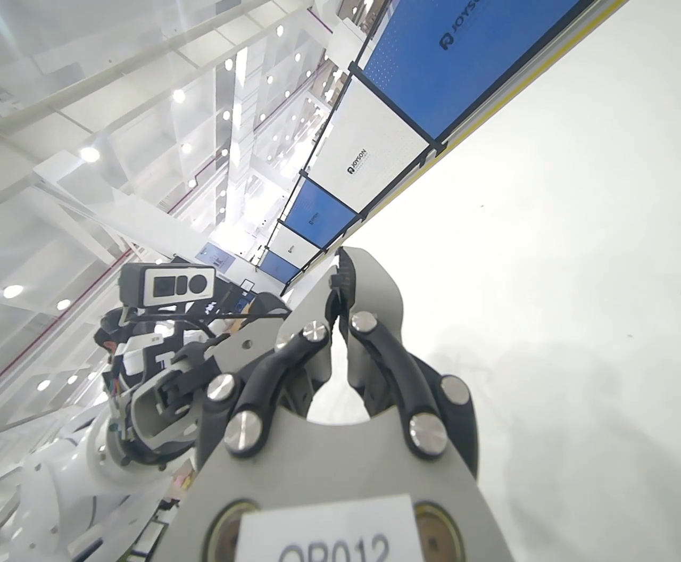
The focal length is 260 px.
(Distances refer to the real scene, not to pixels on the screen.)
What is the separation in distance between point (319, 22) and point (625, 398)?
9.100m

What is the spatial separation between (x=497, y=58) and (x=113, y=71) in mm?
5837

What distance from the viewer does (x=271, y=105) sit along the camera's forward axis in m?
6.736

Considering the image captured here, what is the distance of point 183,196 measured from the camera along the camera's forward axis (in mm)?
6487

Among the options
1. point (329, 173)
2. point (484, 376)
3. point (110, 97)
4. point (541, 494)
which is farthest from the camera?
point (110, 97)

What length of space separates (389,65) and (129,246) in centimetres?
707.9

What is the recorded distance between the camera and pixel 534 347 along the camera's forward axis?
0.153 metres

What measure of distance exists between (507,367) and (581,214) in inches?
4.87

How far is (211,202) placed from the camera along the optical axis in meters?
6.675

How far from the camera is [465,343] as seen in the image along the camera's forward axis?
19.9 cm

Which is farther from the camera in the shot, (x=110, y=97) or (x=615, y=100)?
(x=110, y=97)

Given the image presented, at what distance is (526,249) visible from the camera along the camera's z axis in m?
0.198

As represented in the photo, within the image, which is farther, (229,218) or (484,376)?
(229,218)

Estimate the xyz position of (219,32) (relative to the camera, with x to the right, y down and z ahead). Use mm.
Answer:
(-2560, -4858, 4849)

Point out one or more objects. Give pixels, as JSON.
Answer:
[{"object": "thin black strand", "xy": [254, 316]}]

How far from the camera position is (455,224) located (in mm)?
306

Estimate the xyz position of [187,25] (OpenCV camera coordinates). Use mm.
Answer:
(-3112, -4809, 4658)

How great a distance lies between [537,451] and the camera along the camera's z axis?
0.125 metres
